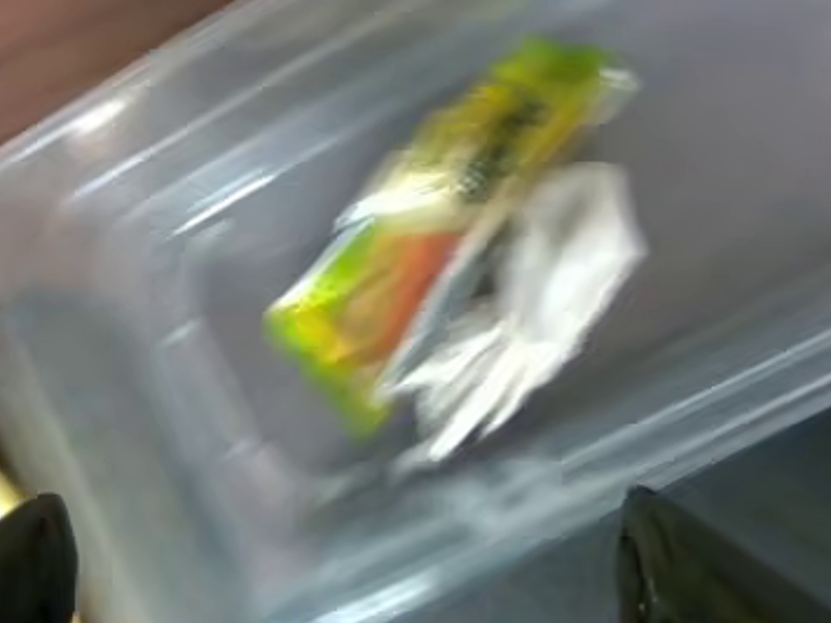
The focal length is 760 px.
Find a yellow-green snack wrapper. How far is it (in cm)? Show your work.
Position in the image: (427, 214)
Edges: (315, 381), (550, 42)
Apparent span = sqrt((550 - 315)^2 + (381 - 42)^2) = 412 px
Physical span: about 13.8 cm
Distance = focal length * physical span / apparent span = 760 * 13.8 / 412 = 25.5 cm
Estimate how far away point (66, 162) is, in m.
0.289
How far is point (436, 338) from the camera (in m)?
0.234
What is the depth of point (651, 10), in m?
0.255
